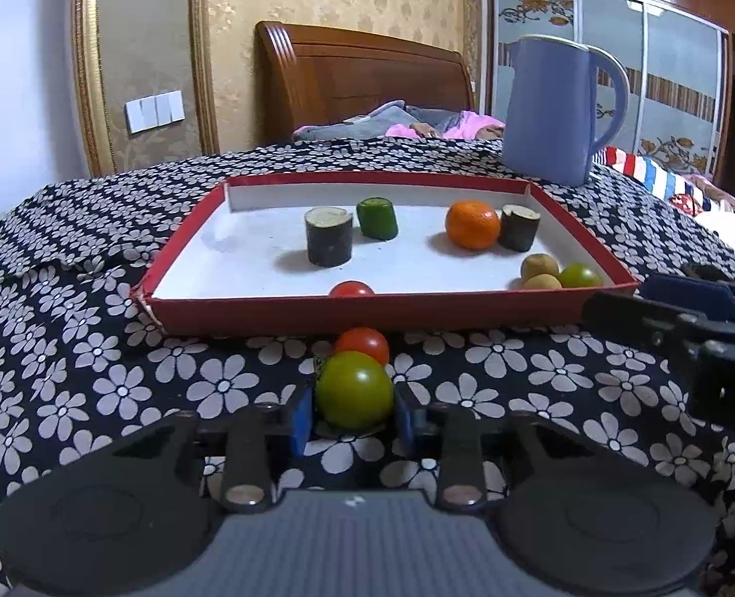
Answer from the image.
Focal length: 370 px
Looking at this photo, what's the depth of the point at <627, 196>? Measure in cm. 47 cm
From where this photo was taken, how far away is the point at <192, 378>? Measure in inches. 7 in
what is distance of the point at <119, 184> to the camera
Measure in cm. 48 cm
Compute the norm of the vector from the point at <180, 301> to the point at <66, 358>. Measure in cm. 10 cm
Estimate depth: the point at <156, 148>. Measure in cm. 83 cm
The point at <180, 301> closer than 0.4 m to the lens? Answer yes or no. yes
